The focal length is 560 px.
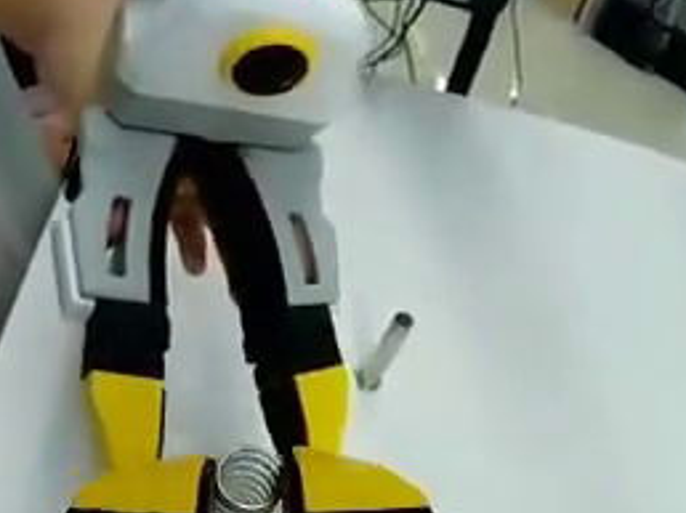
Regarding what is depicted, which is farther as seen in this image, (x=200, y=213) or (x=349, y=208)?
(x=349, y=208)

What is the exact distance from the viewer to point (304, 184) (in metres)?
0.199

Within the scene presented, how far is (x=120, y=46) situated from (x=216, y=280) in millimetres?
217

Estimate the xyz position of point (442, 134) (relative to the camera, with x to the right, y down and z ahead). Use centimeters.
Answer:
(11.0, -12.8, 59.1)

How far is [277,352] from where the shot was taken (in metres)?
0.177

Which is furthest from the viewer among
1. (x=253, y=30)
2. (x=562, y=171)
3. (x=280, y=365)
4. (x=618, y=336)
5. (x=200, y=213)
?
(x=562, y=171)

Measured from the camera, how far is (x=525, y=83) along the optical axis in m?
3.073

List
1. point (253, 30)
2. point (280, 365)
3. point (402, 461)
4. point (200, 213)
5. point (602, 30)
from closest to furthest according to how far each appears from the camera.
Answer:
point (253, 30)
point (280, 365)
point (200, 213)
point (402, 461)
point (602, 30)

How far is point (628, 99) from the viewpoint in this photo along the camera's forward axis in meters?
3.633

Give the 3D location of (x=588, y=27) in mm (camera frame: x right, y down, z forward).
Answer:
(2375, -2015, 4600)

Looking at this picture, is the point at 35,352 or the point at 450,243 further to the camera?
the point at 450,243

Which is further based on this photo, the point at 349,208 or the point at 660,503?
the point at 349,208

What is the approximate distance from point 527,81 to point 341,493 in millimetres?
3410

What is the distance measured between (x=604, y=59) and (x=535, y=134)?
4.402 meters

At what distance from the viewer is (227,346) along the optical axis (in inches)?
12.48

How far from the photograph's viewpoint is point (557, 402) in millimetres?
363

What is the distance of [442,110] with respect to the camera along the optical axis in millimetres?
633

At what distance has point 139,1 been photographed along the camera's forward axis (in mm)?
147

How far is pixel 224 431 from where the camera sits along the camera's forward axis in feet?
0.913

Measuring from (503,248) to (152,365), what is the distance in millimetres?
374

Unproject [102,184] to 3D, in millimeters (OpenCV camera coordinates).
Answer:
(-72, -21, 158)

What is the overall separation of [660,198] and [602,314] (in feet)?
1.046

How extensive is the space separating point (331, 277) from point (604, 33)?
5413 mm
